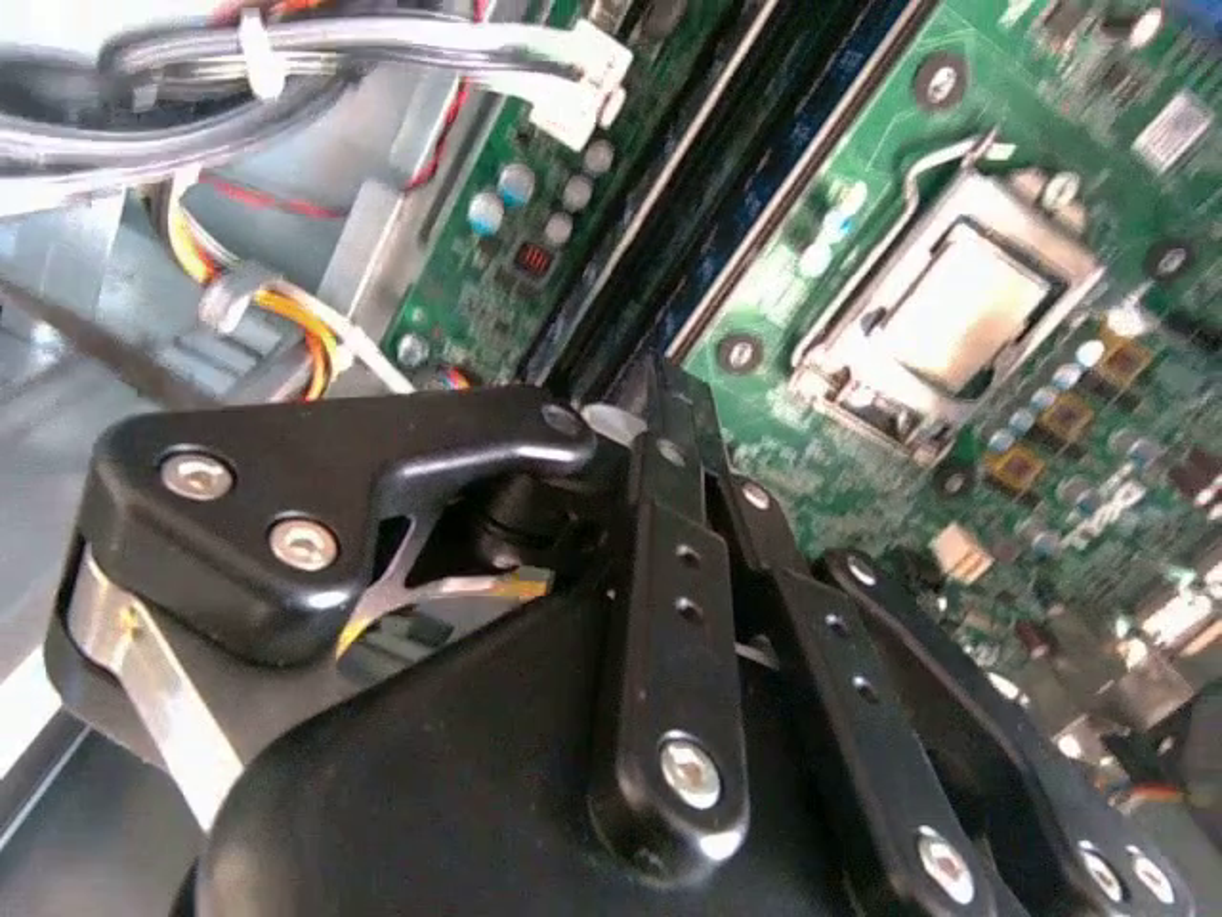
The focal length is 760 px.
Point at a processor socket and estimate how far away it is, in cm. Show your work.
Location: (982, 276)
Opposite edges: (848, 423), (1041, 212)
Span in pixels = √((1041 - 848)² + (423 - 212)²) = 286 px
True span ≈ 6.7 cm
Depth = focal length · true span / span in pixels = 760 · 6.7 / 286 = 17.8 cm
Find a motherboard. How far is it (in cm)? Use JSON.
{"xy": [957, 342], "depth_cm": 18.8}
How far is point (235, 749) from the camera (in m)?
0.064
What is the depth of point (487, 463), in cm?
10.4
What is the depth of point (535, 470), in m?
0.111
